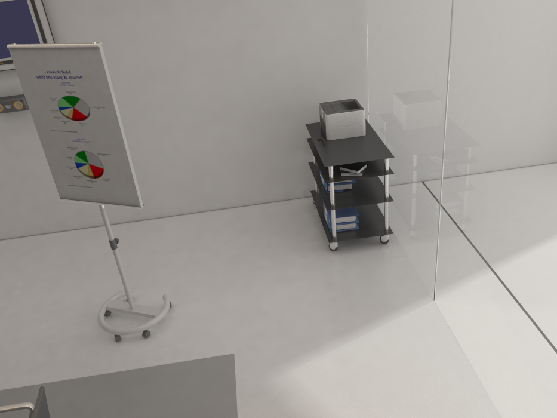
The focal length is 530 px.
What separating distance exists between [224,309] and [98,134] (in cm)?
164

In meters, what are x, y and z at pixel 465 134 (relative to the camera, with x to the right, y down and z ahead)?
(1.06, -0.42, 2.98)

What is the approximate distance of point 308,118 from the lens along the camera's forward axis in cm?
513

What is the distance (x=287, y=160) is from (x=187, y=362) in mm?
2378

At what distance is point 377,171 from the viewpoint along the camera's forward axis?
4.34 meters

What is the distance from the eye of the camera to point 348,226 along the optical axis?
183 inches

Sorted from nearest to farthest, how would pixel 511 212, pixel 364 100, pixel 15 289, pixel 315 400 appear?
pixel 511 212 → pixel 315 400 → pixel 15 289 → pixel 364 100

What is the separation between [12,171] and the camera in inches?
199

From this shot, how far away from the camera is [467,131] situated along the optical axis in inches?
116

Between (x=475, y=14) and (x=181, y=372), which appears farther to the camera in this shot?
(x=181, y=372)

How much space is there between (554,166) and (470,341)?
1561 millimetres

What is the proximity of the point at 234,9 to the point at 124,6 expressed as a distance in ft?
3.02

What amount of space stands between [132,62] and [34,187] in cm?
159

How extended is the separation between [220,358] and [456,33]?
2.54 metres

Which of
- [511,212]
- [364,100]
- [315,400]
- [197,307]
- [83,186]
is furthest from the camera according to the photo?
[364,100]

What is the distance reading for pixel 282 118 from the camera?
16.7ft

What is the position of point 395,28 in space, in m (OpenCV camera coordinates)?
(0.88, -1.35, 3.96)

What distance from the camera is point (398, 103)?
414 cm

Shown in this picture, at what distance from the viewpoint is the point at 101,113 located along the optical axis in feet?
10.5

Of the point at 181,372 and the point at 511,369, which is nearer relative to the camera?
the point at 511,369

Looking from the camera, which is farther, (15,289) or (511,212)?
(15,289)

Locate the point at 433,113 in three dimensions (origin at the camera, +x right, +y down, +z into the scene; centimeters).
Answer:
(101, -62, 342)

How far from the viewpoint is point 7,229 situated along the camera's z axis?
5.35 m
